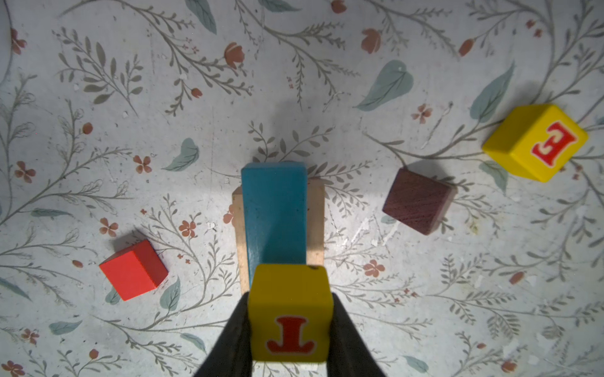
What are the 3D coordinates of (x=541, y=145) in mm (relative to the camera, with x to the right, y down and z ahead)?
(131, -19, 111)

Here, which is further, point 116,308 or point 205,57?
point 116,308

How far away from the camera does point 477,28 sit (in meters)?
0.115

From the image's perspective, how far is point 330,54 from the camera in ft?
0.394

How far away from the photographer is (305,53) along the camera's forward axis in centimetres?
12.1

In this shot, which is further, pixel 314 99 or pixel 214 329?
pixel 214 329

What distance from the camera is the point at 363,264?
0.503ft

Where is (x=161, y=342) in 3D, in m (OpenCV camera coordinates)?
(-0.109, 0.124, 0.178)

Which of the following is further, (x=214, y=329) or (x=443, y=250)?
(x=214, y=329)

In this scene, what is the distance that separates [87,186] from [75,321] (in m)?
0.118

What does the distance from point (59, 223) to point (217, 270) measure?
0.386 ft

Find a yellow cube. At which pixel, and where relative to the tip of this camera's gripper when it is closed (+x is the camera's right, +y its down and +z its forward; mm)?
[290,313], offset (1, -9, -22)

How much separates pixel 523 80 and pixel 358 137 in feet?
0.313

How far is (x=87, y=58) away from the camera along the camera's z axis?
0.410 ft

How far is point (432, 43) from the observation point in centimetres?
11.7

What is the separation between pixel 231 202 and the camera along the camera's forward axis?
0.145m

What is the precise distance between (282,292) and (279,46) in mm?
118

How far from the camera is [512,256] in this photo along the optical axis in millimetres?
148
